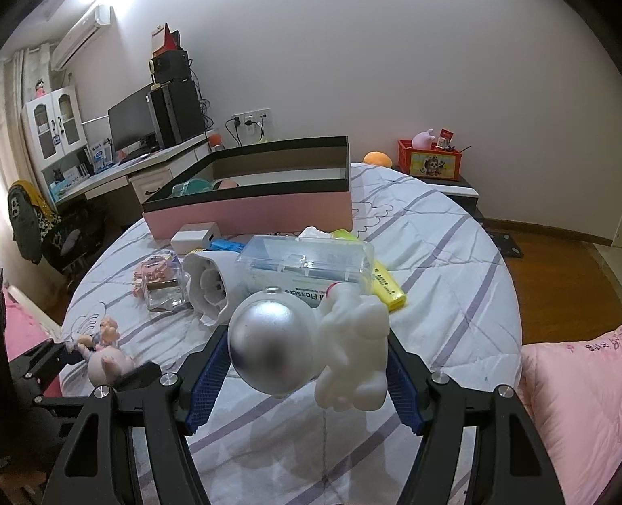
For the log: distance between point 401,229 and point 207,283? Answer in centimeters. 19.5 centimetres
Can you measure point 186,147 to point 199,195? Answer in centimeters. 108.3 centimetres
Depth to point 401,229, please. Answer in centimeters. 25.1 centimetres
Based on this photo, what's the distance between point 255,82 and point 256,148? Answer in centimeters. 107.0 centimetres
How far away does point 256,148 sit from the point where this was shot? Answer in centimeters. 44.0 centimetres
